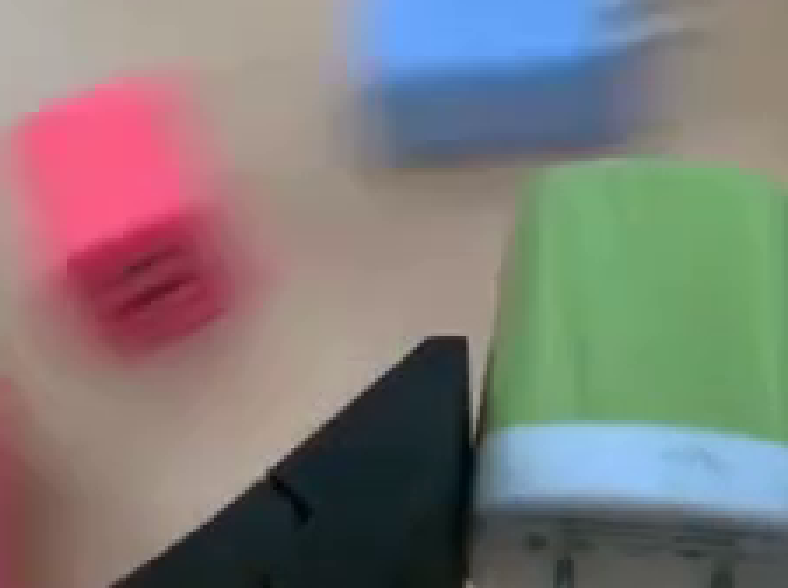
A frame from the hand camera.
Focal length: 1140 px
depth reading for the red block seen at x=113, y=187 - 20.1 centimetres
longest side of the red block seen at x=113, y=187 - 4.8 centimetres
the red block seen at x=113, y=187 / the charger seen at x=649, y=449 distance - 14.6 centimetres
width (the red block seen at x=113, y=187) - 3.1 centimetres
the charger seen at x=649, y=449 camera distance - 8.1 centimetres
